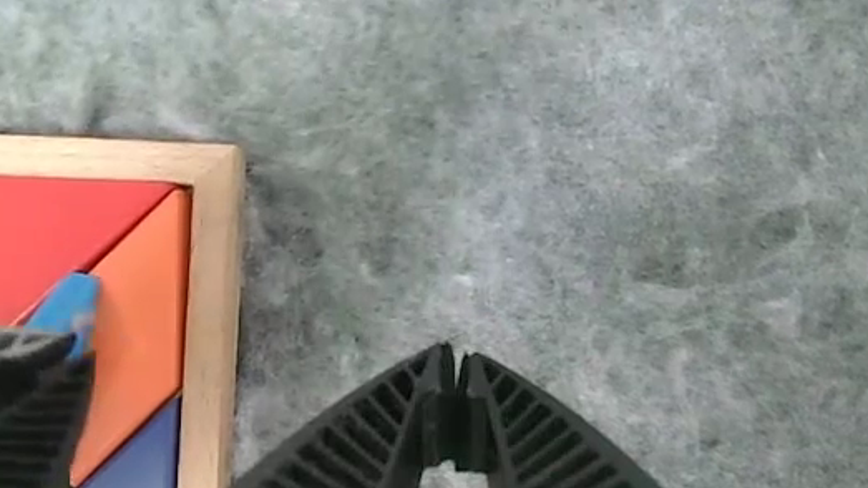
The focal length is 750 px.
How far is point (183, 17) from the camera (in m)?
0.20
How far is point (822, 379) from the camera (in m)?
0.20
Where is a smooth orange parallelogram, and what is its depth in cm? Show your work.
Location: (138, 336)
Endpoints: (93, 335), (181, 344)
Apparent span = √((181 - 93)² + (344 - 335)²) = 88 px
Real span ≈ 2.1 cm
Depth = focal length × real span / apparent span = 750 × 2.1 / 88 = 17.9 cm
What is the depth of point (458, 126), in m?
0.20
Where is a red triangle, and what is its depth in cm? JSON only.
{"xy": [35, 228], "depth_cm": 18.5}
